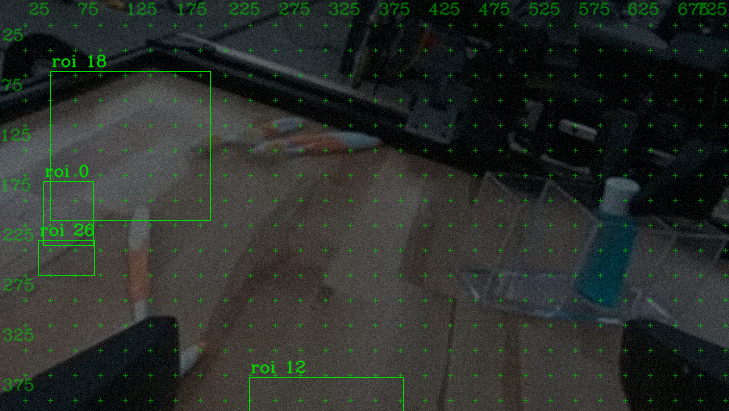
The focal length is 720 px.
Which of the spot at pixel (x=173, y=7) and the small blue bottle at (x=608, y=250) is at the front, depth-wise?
the small blue bottle at (x=608, y=250)
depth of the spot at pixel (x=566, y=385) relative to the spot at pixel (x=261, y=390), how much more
0.060 m
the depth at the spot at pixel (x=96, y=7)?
2.828 m
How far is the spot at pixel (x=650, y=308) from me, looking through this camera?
0.453 m
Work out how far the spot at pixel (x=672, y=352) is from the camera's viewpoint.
0.094 m
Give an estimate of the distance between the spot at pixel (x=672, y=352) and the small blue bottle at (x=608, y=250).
0.383 m
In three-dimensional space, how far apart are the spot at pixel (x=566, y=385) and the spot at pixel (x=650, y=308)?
0.148 m
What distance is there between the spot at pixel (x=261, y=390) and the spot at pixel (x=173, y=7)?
3.036 m
